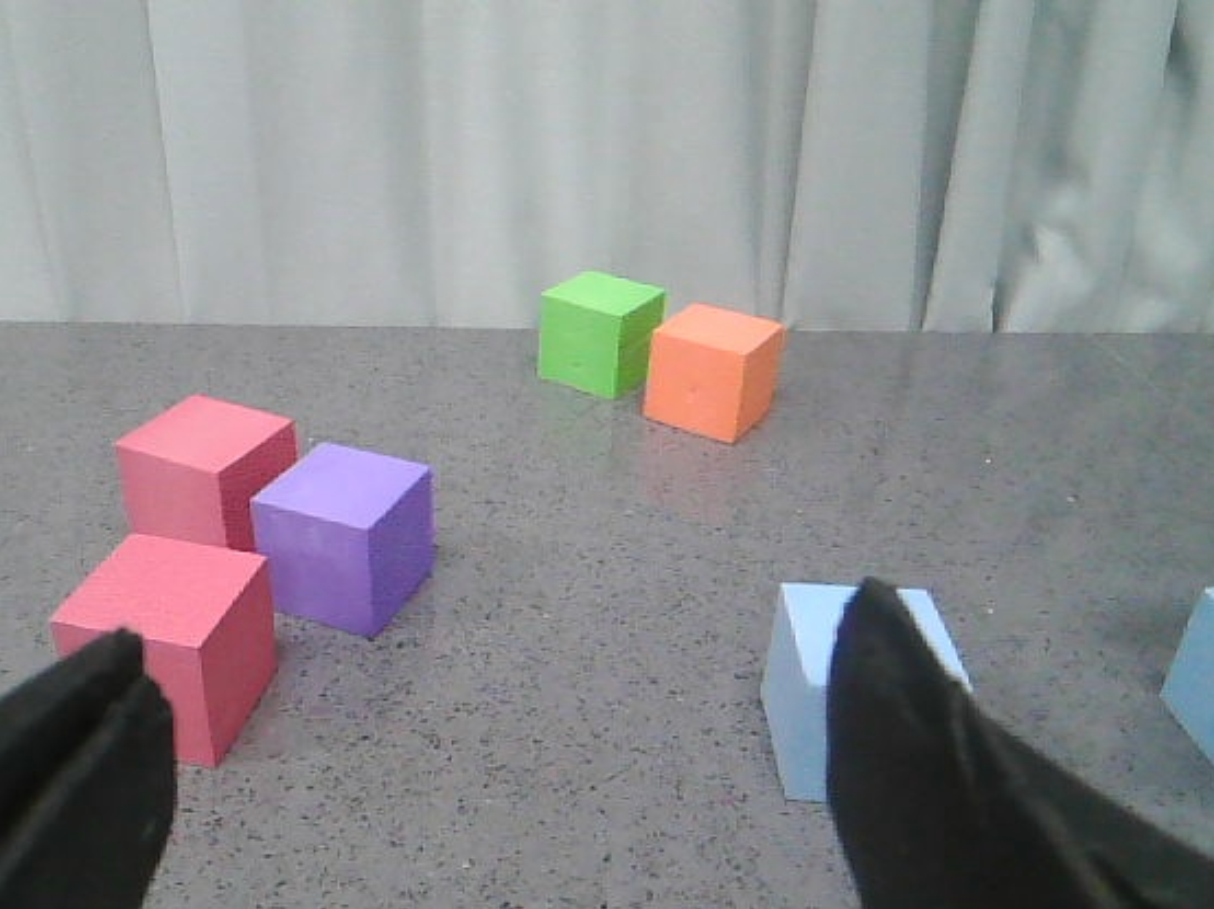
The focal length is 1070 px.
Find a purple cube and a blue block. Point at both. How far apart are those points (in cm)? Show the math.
Purple cube: at (345, 533), depth ≈ 45.9 cm
Blue block: at (805, 684), depth ≈ 38.4 cm
Offset across the image ≈ 18.4 cm
Depth offset = 45.9 - 38.4 = 7.5 cm
Total distance = √(offset across the image² + depth offset²) = √(18.4² + 7.5²) = 19.9 cm
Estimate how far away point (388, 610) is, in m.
0.49
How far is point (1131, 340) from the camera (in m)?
0.81
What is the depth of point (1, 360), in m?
0.73
